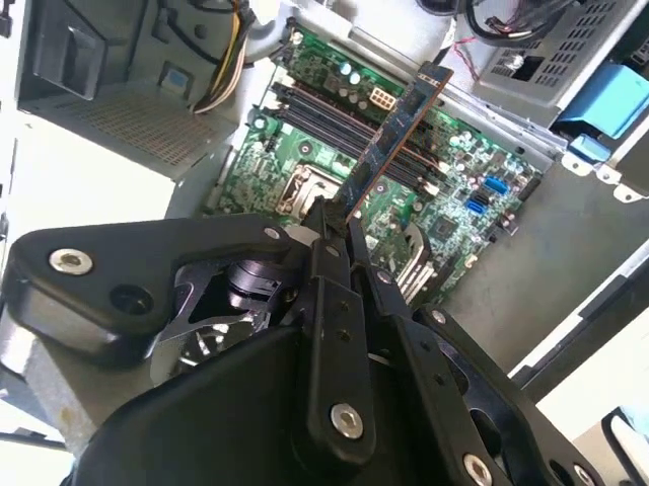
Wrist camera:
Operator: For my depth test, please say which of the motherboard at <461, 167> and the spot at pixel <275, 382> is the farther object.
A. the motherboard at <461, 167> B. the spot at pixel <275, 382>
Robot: A.
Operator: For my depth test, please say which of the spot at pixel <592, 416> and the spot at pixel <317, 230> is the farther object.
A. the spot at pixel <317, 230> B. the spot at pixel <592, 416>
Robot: B.
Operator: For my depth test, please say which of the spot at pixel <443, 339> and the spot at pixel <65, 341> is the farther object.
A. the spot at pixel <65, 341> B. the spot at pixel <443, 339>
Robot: B.
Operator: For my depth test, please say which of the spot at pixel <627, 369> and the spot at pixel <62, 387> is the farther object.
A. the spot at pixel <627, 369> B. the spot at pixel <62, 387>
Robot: A.
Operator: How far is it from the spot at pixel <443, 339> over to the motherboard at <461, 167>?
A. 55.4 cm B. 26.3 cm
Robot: B.
